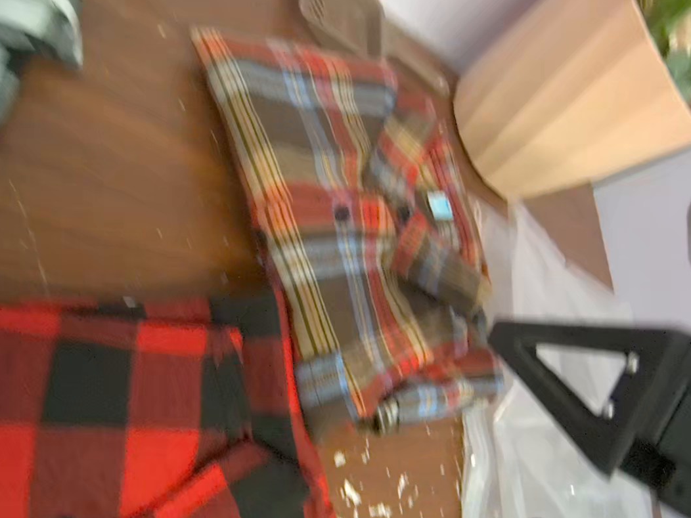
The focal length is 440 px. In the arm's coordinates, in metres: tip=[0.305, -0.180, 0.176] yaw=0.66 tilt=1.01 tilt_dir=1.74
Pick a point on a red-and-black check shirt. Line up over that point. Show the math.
Red-and-black check shirt: pixel (3, 431)
Where the gripper would land: (111, 471)
Offset right in the picture ≈ -0.044 m
Offset up in the picture ≈ 0.015 m
Picture right, in the arm's axes = (cos(yaw), sin(yaw)) = (cos(0.66), sin(0.66)) = (0.790, 0.613)
Picture up, in the arm's axes = (-sin(yaw), cos(yaw)) = (-0.613, 0.790)
Move = offset right × picture right + offset up × picture up = -0.044 × (0.790, 0.613) + 0.015 × (-0.613, 0.790) = (-0.044, -0.015) m
Goal = tip + move = (0.305, -0.180) + (-0.044, -0.015) = (0.261, -0.195) m
Distance to move = √((-0.044)² + (-0.015)²) = 0.046 m
Lined up already (within 0.02 m)? 0.046 ≥ 0.02, so no
